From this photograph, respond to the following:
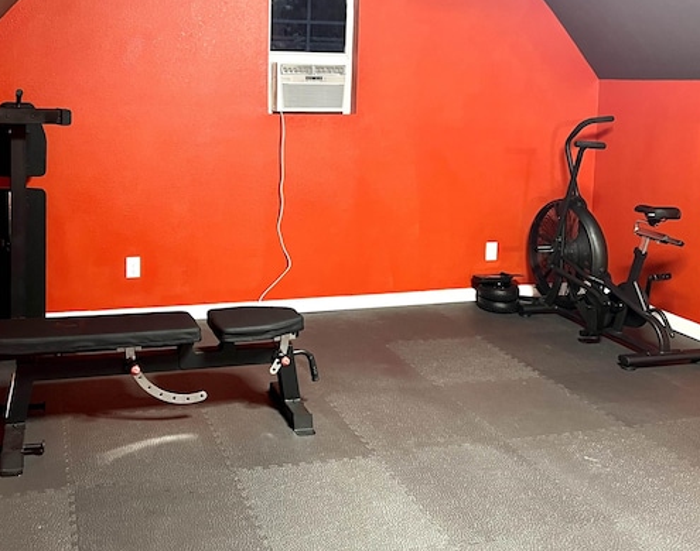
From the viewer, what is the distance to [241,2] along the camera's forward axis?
499 cm

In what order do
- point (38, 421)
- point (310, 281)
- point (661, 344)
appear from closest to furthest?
point (38, 421) < point (661, 344) < point (310, 281)

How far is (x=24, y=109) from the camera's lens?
158 inches

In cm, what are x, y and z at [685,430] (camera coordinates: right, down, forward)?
(131, 61, 376)

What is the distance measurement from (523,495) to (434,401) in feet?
3.04

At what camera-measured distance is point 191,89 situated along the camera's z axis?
4990 mm

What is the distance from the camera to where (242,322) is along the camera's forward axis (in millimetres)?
3608

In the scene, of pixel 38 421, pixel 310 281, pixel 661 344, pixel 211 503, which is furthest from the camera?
pixel 310 281

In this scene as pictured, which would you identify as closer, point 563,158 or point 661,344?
point 661,344

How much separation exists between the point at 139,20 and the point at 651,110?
109 inches

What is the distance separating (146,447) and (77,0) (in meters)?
2.40

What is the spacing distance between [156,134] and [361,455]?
2.29m

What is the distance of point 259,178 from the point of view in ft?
17.0

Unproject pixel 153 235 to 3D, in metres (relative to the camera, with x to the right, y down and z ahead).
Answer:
(-1.02, -0.21, 5.05)

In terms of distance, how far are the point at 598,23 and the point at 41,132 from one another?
2.98 meters

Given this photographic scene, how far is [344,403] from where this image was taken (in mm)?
3977

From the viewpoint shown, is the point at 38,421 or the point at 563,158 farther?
the point at 563,158

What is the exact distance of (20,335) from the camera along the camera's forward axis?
129 inches

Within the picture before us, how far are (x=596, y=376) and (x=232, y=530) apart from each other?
215 cm

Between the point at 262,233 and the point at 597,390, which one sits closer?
the point at 597,390

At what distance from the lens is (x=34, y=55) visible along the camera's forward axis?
15.4 feet

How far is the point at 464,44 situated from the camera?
5.43m

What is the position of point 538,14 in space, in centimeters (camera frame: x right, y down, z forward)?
(108, -150, 555)
